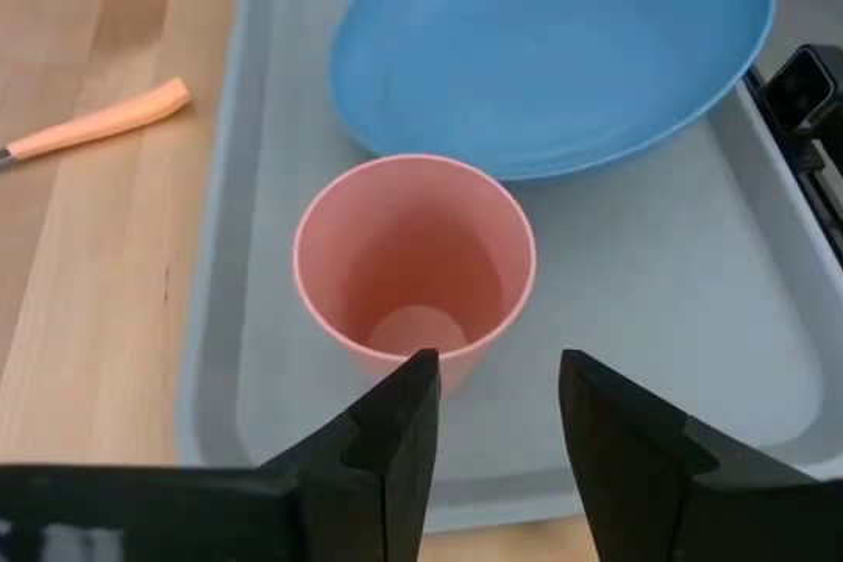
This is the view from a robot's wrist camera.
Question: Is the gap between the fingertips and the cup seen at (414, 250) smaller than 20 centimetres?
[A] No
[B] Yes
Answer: B

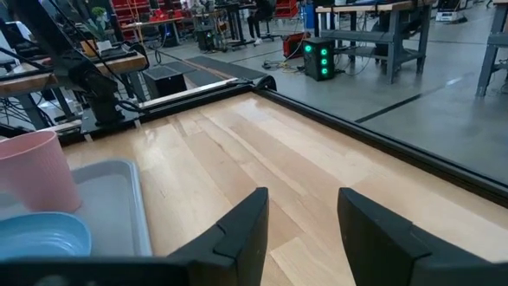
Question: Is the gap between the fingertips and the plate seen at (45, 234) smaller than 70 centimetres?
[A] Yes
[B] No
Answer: A

